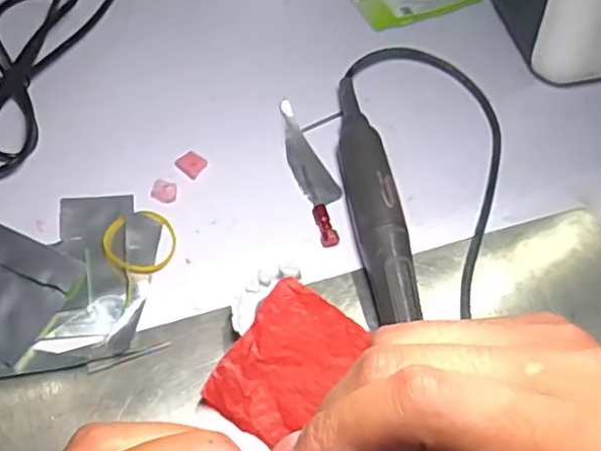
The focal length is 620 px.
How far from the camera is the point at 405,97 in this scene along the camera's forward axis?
1.413 ft

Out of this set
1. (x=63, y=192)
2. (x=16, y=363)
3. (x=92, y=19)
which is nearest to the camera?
(x=16, y=363)

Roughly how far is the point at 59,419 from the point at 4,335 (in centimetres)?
5.5

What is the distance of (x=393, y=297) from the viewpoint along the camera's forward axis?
0.32 metres

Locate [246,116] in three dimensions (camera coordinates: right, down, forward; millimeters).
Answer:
(-37, -69, 409)

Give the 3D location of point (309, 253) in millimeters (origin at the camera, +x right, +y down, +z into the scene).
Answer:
(3, 17, 356)

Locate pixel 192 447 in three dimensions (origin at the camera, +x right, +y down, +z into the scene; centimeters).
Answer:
(-2.9, 5.8, 15.6)

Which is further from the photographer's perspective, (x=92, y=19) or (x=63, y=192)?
(x=92, y=19)

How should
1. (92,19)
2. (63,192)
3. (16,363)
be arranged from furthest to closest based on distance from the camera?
(92,19)
(63,192)
(16,363)

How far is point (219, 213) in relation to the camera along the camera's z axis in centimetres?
36.7

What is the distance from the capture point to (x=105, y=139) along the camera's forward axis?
0.39m

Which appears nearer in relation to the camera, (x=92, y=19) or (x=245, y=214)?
(x=245, y=214)

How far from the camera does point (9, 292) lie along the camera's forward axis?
0.32 m

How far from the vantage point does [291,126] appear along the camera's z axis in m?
0.41

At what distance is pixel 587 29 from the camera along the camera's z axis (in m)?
0.41

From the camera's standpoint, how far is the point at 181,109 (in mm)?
411

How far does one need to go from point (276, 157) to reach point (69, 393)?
18.8cm

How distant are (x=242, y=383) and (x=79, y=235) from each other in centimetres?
12.9

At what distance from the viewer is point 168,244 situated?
349 mm

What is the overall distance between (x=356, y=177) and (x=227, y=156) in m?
0.08

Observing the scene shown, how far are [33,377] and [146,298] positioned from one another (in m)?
0.07

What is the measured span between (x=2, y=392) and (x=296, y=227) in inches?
7.14
